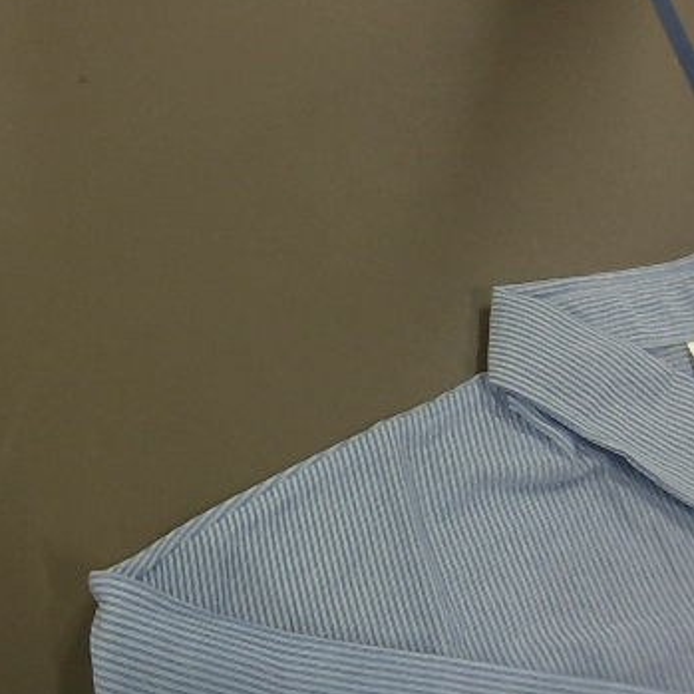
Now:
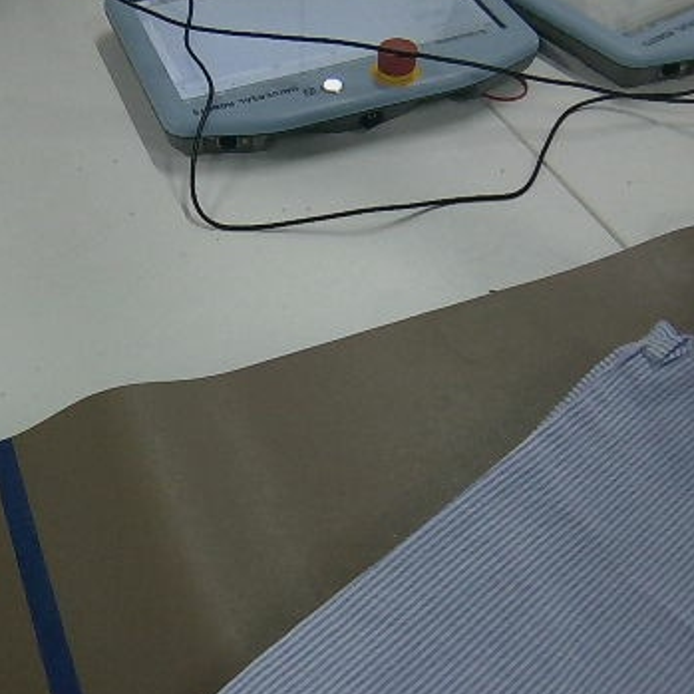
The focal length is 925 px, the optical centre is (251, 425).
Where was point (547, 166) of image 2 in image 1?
out of view
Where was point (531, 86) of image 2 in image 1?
out of view
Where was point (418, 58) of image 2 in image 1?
out of view
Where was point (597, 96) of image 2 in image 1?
out of view
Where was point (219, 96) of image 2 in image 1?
out of view
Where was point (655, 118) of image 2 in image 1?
out of view
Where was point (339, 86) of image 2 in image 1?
out of view
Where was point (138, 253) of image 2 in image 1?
out of view
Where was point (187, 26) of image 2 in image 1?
out of view
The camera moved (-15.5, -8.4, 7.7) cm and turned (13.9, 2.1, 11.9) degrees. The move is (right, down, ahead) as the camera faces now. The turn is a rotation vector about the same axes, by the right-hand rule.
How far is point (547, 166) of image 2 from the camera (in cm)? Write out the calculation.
Same point in image 1: out of view, so can't triangulate
Depth by eye ≈ 65.8 cm
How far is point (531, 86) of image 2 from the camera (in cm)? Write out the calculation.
Same point in image 1: out of view, so can't triangulate
Depth by eye ≈ 71.9 cm
